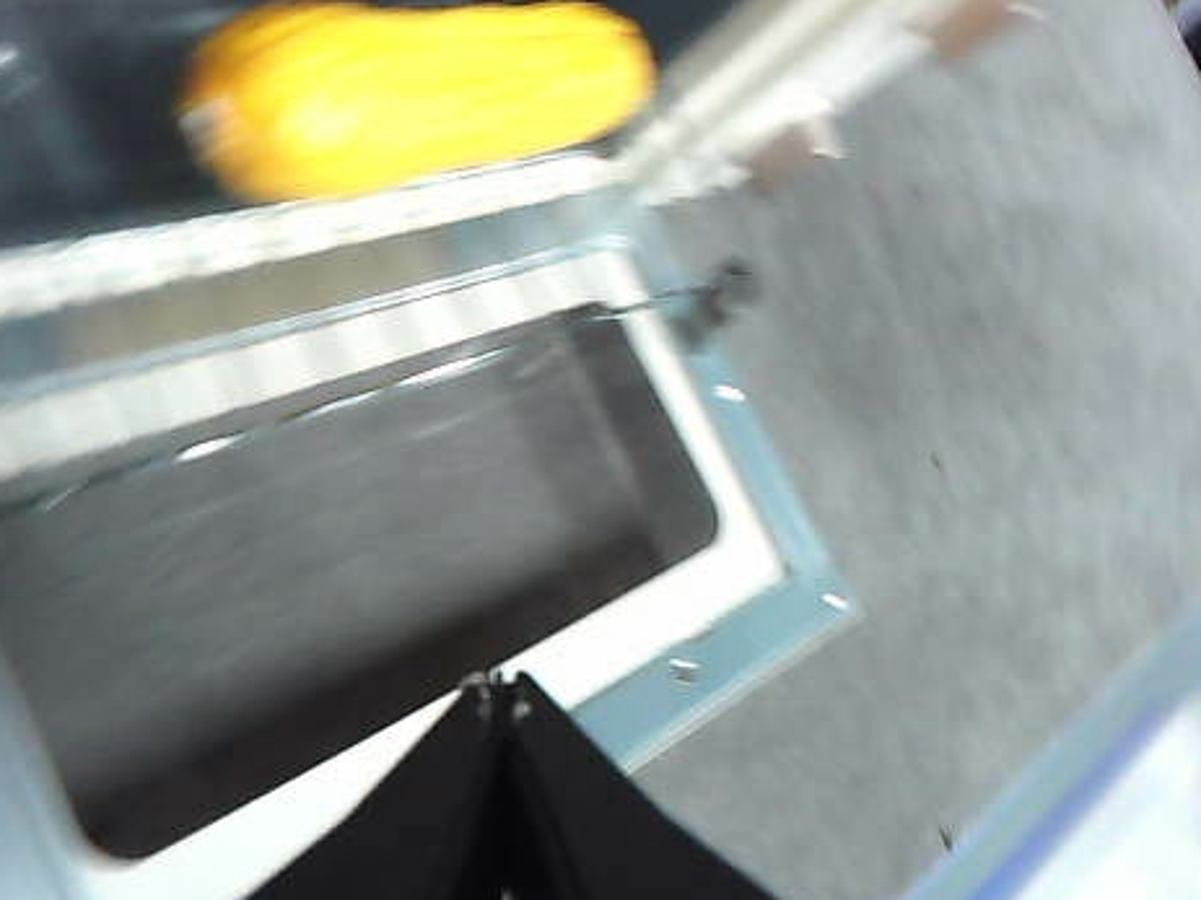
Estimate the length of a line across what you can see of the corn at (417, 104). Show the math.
Actual size ≈ 4.0 cm
Edge pixels: (417, 9), (417, 180)
Size in the image = 180 - 9 = 171 px
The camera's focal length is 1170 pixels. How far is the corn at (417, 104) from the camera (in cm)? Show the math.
Depth = focal length * actual size / size in the image = 1170 * 4.0 / 171 = 27.4 cm
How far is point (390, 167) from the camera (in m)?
0.286
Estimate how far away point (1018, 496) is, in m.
0.557
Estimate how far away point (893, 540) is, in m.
0.494
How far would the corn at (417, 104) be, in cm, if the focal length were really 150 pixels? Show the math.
Depth = focal length * actual size / size in the image = 150 * 4.0 / 171 = 3.5 cm
